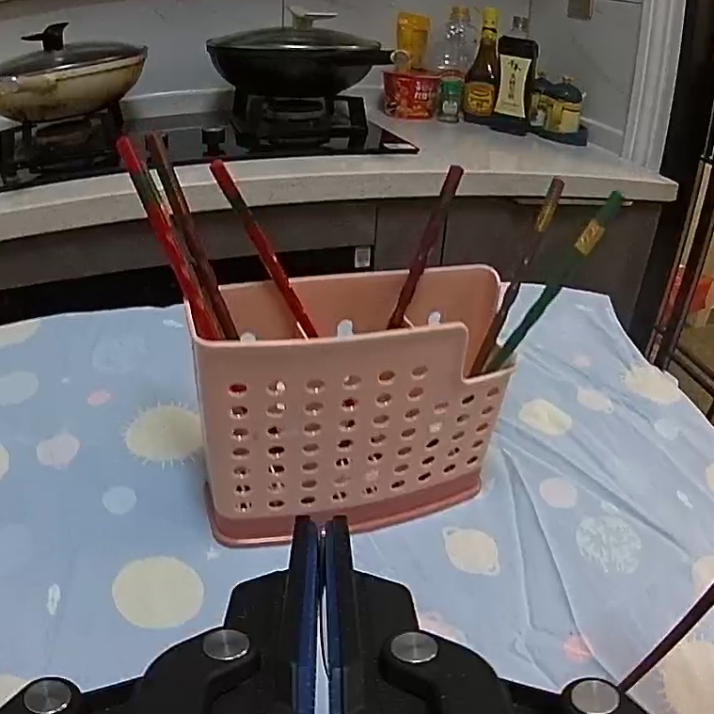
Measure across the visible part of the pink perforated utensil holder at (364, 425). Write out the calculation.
Physical size ~ 15.9 cm
Edge pixels: (343, 275), (368, 527)
Size in the image = sqrt((368 - 343)**2 + (527 - 275)**2) = 253 px
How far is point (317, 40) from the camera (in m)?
0.87
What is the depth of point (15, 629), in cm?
27.9
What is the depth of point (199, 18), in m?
1.09
